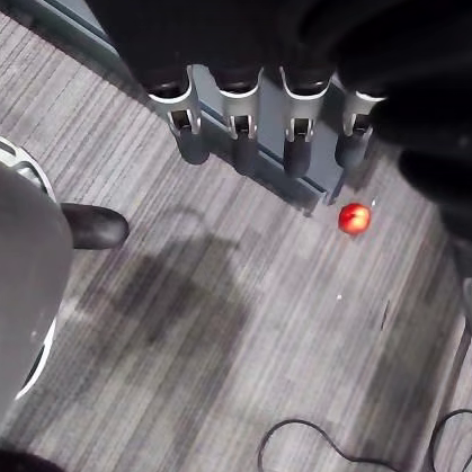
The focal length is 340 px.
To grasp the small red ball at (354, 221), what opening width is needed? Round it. To grasp the small red ball at (354, 221), the gripper must open about 0.06 metres.
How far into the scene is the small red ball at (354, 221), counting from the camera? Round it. In this image, the depth of the small red ball at (354, 221) is roughly 0.67 metres.
